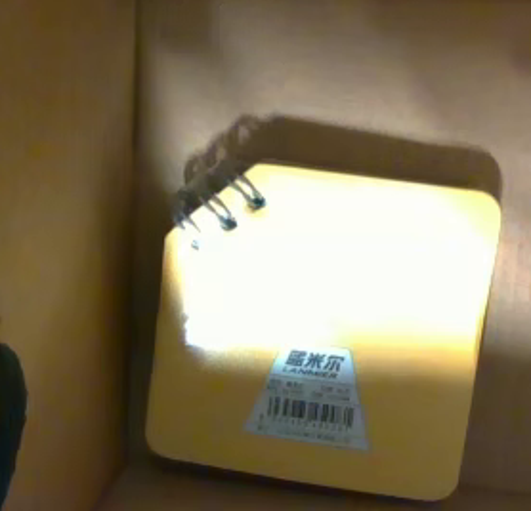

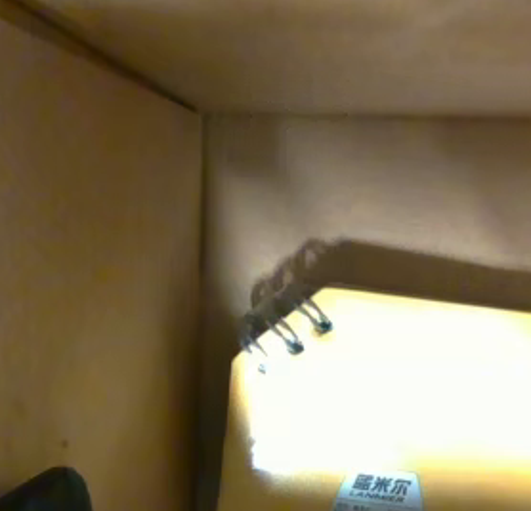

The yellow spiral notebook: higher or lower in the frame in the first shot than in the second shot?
higher
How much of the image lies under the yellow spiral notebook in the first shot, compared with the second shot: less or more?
more
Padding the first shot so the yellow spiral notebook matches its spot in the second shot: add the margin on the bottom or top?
top
